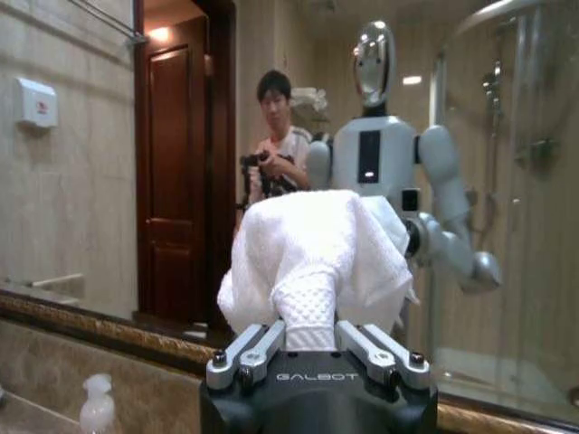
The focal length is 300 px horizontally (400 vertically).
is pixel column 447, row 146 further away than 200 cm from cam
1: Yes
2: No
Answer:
2
